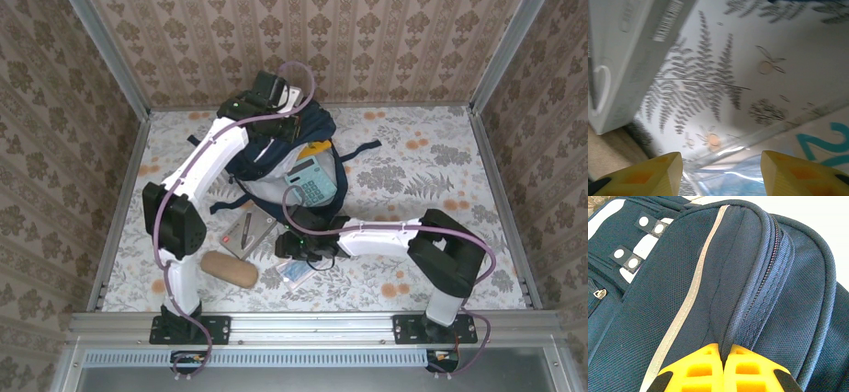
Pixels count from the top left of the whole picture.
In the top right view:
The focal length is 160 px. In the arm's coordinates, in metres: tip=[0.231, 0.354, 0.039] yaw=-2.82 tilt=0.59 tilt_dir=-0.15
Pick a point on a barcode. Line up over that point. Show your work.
Barcode: at (671, 18)
Where the gripper would land: (738, 142)
Offset right in the picture ≈ -0.040 m
Offset up in the picture ≈ 0.084 m
Picture right, in the arm's axes = (cos(yaw), sin(yaw)) = (cos(-2.82), sin(-2.82)) = (-0.949, -0.316)
Picture up, in the arm's axes = (-sin(yaw), cos(yaw)) = (0.316, -0.949)
Move = offset right * picture right + offset up * picture up = -0.040 * (-0.949, -0.316) + 0.084 * (0.316, -0.949) = (0.065, -0.067) m
New position = tip + move = (0.231, 0.354) + (0.065, -0.067) = (0.296, 0.287) m
Distance to move = sqrt(0.065^2 + (-0.067)^2) = 0.093 m
Lined up to begin with (within 0.02 m)? 0.093 >= 0.02, so no
